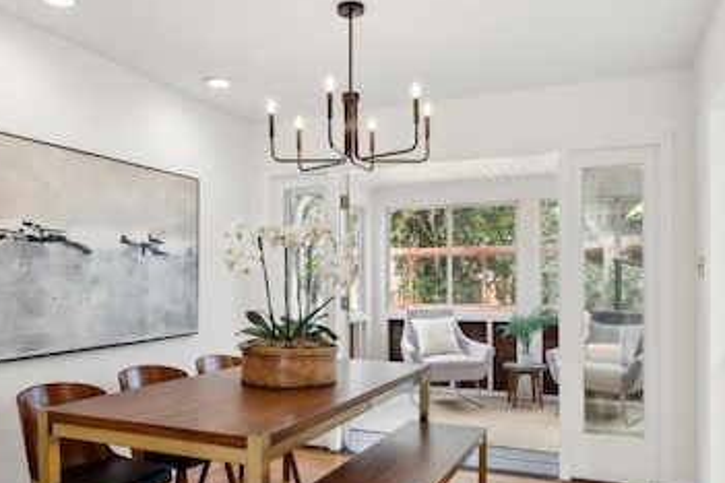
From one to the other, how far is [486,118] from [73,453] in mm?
3238

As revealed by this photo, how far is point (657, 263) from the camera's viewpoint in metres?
3.94

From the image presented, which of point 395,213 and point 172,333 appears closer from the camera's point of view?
point 172,333

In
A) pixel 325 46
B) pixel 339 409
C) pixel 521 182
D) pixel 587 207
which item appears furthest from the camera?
pixel 521 182

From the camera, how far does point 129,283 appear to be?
3.61 metres

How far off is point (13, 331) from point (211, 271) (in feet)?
5.51

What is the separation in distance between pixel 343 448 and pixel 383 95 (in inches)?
101

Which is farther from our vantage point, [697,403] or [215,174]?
[215,174]

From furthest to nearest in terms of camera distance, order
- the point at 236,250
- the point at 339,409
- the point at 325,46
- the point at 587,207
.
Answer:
the point at 587,207 > the point at 325,46 > the point at 236,250 > the point at 339,409

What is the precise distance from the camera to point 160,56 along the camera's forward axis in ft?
11.9

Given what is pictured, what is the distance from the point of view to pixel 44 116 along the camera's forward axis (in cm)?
319

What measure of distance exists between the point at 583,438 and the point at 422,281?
12.9 feet

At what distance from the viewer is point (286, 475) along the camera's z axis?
355cm

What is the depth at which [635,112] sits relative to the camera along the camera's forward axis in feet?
13.3

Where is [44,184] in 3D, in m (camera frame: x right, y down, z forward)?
(-1.55, -0.27, 3.08)

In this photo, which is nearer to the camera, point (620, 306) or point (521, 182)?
point (620, 306)

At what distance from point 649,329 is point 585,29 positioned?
179cm

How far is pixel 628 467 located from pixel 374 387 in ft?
7.18

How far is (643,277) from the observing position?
3.98 m

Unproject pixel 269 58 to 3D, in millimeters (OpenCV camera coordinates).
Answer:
(-529, -1012, 3673)

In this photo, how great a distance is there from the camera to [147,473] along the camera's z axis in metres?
2.51

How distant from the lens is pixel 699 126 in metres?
3.62

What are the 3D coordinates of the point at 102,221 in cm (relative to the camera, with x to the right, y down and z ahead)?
(-141, -10, 342)
